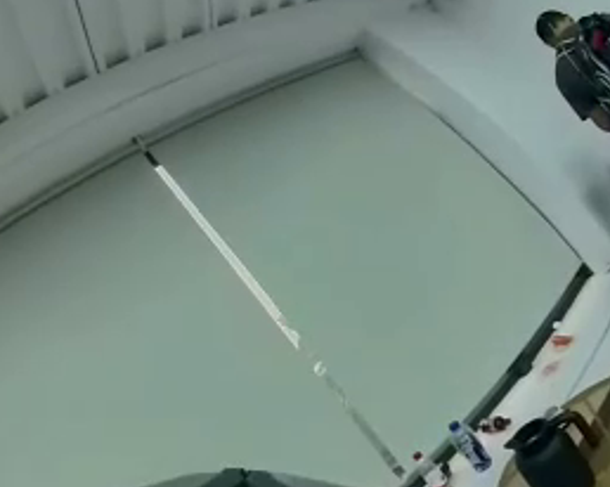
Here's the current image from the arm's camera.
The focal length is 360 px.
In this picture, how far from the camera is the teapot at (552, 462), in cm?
60.8

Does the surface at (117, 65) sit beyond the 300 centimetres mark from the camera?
No.

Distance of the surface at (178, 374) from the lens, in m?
1.285

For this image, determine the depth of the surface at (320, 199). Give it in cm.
183.6

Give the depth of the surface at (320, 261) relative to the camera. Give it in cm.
165.1

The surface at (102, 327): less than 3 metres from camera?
Yes.

